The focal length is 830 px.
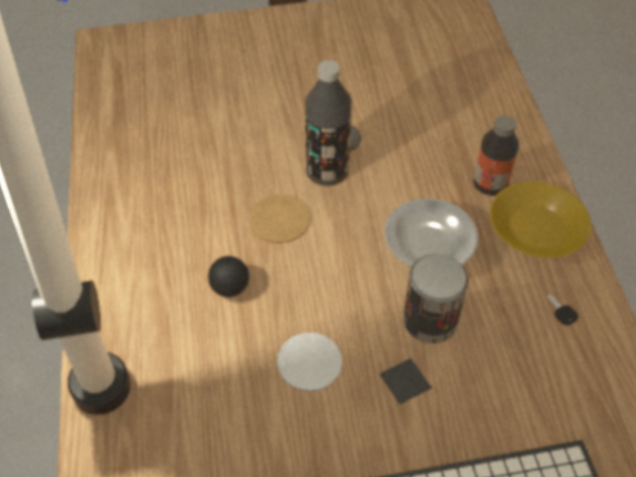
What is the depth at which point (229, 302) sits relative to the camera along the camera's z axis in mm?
1172

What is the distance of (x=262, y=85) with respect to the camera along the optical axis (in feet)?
4.73

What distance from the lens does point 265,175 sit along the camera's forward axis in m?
1.32

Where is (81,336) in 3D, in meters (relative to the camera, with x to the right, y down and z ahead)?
(-0.273, 0.114, 0.944)

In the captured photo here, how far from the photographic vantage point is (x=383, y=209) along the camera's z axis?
50.20 inches

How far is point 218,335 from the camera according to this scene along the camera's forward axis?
1.14 meters

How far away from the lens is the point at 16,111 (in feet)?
2.45

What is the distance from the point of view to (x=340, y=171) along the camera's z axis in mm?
1284

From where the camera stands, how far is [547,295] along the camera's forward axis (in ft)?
3.88

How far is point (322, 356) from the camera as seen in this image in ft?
3.67
